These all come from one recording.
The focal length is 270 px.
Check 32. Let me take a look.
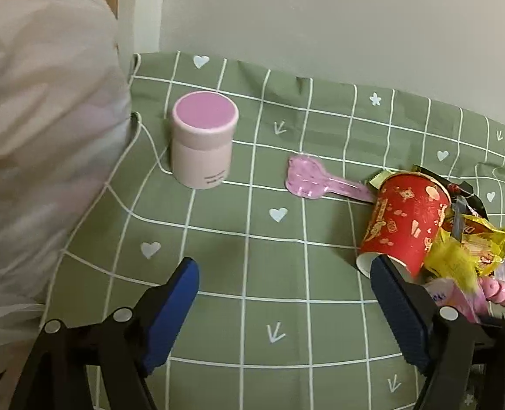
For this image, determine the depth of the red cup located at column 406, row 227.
The red cup located at column 406, row 227 has a depth from the camera of 17.7 cm.
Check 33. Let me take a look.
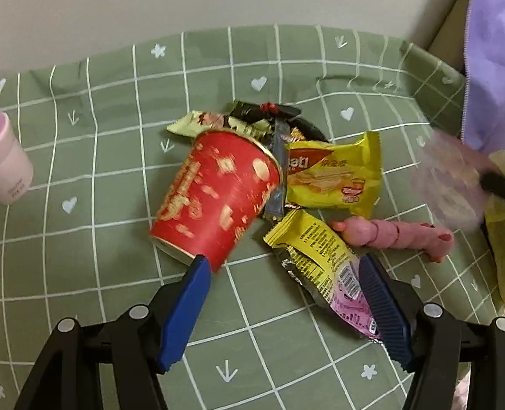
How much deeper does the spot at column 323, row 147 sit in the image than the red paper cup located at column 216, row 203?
Subtracting the depth of the red paper cup located at column 216, row 203 from that of the spot at column 323, row 147 gives 5.2 cm.
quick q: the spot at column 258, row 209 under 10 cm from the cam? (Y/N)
N.
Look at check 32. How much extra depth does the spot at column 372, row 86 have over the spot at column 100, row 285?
Depth-wise, the spot at column 372, row 86 exceeds the spot at column 100, row 285 by 8.7 cm.
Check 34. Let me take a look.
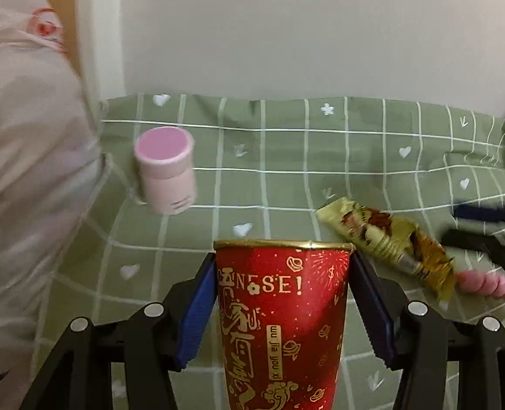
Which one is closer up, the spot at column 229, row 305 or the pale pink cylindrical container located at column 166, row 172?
Comparing the spot at column 229, row 305 with the pale pink cylindrical container located at column 166, row 172, the nearer to the camera is the spot at column 229, row 305.
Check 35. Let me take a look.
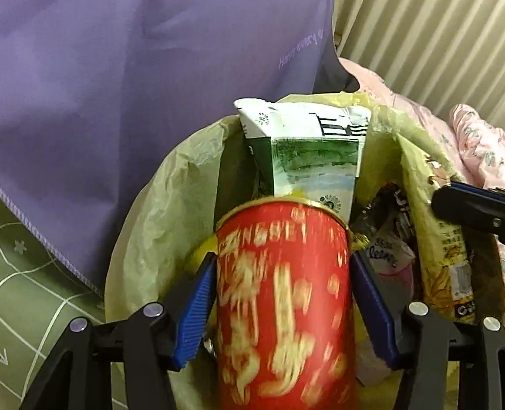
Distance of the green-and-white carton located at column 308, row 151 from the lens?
The camera's distance to the green-and-white carton located at column 308, row 151 comes out to 13.7 cm.
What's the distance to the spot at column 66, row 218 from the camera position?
In camera coordinates, the spot at column 66, row 218 has a depth of 14.5 cm.
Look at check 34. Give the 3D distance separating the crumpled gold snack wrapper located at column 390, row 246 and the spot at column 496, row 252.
The vector from the crumpled gold snack wrapper located at column 390, row 246 to the spot at column 496, row 252 has a length of 11.1 cm.
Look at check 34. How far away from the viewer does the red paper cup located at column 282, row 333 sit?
From where the picture was taken, the red paper cup located at column 282, row 333 is about 8.7 cm away.
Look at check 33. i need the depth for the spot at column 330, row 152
The camera sees the spot at column 330, row 152 at a depth of 21.1 cm.
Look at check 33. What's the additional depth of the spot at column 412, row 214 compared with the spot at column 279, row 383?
The front-to-back separation from the spot at column 279, row 383 back to the spot at column 412, row 214 is 10.2 cm.
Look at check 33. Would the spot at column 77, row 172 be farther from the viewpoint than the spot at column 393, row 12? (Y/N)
N.
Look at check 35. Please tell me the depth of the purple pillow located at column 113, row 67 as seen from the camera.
From where the picture was taken, the purple pillow located at column 113, row 67 is about 13.3 cm away.
